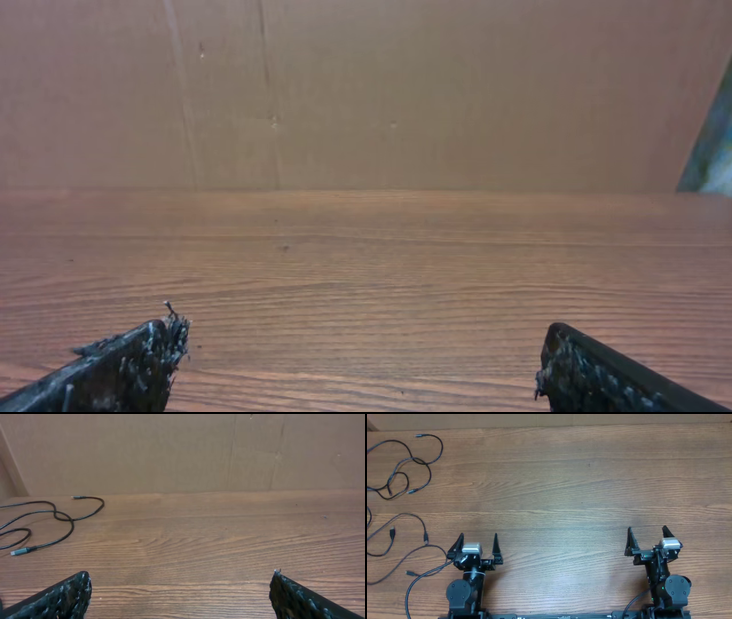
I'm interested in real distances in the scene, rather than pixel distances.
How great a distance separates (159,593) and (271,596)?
220mm

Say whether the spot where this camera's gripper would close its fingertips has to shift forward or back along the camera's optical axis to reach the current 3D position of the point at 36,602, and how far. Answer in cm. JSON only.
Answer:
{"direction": "back", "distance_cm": 3.3}

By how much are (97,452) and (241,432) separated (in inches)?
17.21

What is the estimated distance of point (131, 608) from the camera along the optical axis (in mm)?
263

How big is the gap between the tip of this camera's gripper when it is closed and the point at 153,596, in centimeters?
20.9

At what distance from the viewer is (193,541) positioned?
39.6cm

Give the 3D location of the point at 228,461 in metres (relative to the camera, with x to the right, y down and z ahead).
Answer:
(0.144, -0.174, 0.582)

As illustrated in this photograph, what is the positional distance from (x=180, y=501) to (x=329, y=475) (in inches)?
19.92

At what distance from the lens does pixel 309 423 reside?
1.752 ft

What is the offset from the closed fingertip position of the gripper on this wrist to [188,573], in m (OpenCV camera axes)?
(0.010, 0.064, 0.222)

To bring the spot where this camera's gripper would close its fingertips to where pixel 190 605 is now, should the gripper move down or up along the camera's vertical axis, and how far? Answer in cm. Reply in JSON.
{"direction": "down", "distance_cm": 9.4}

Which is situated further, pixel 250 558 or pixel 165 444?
pixel 165 444

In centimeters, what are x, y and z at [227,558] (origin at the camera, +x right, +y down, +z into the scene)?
(8.4, 7.9, 34.7)

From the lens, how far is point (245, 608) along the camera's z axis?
0.260 m

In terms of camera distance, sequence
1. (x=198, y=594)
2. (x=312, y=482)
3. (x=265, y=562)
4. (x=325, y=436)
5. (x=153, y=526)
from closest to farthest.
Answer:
1. (x=198, y=594)
2. (x=265, y=562)
3. (x=153, y=526)
4. (x=325, y=436)
5. (x=312, y=482)

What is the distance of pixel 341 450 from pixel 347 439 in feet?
0.108

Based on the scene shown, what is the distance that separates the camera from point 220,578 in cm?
30.7

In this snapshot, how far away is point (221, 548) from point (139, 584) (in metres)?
0.172

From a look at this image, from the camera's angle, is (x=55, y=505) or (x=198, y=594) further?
(x=55, y=505)

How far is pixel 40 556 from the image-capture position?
36.1cm

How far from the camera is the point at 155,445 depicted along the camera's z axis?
1.815ft

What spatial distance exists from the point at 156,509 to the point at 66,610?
1.476 feet

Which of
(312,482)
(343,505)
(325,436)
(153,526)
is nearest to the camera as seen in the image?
(153,526)

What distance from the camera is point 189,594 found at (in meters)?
0.281

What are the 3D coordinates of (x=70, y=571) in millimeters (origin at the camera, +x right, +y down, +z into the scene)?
(-201, 96, 327)

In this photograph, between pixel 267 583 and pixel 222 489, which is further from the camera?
pixel 222 489

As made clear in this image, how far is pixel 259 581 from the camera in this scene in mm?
301
